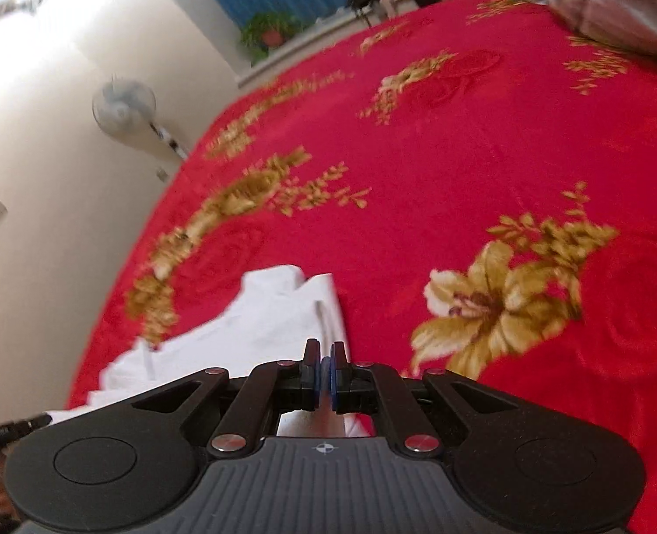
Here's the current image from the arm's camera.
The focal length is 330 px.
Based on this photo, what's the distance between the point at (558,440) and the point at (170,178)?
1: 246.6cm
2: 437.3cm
1
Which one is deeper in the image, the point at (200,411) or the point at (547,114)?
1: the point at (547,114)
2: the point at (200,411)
1
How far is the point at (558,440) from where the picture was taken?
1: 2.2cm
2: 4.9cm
2
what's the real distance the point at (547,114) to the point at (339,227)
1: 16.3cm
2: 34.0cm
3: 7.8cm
2
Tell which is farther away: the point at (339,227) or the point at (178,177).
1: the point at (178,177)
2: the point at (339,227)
1
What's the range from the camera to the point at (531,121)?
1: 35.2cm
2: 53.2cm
1
